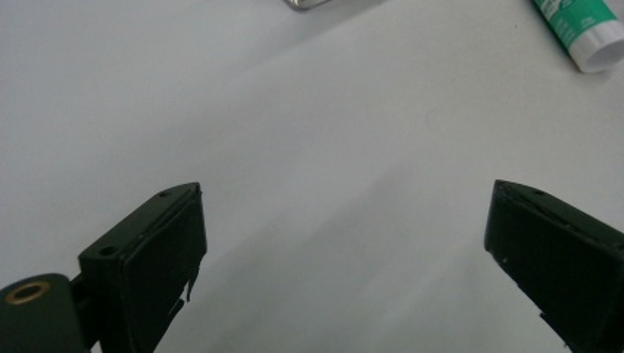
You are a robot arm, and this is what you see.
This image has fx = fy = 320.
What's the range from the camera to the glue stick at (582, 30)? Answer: 19 centimetres from the camera.
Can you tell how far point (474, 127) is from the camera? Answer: Approximately 17 centimetres.
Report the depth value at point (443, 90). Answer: Somewhere near 18 centimetres.
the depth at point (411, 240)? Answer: Point (411, 240) sits about 13 centimetres away.
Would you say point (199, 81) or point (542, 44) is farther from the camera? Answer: point (542, 44)
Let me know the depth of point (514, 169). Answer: Maybe 15 centimetres.
